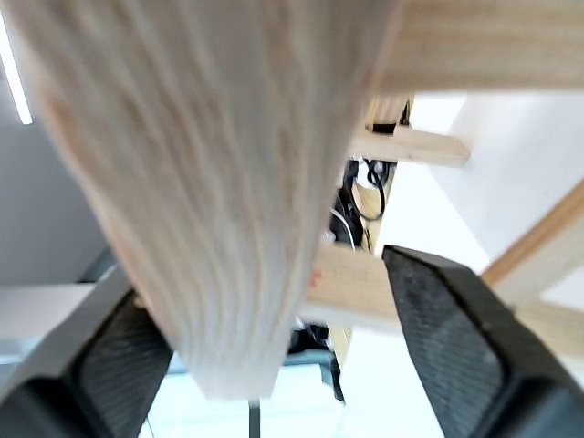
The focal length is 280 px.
### Of the two, the crossbar located at 411,146 and point 90,300, which is closest to the camera?
Point 90,300

### When you look at this picture and think about how far things are from the camera, which would you say is nearer, point 403,151 or point 163,321?
Point 163,321

### checking depth order, point 444,195 or point 108,283 nearer the camera?
Point 108,283

### Point 463,265 — depth? In centimeters, please. Roughly is fine. Don't use digits.
Seven centimetres

### What's the camera's distance to point 394,194? In centimeters, please. Roughly is fine. Don't use digits.
Forty-three centimetres

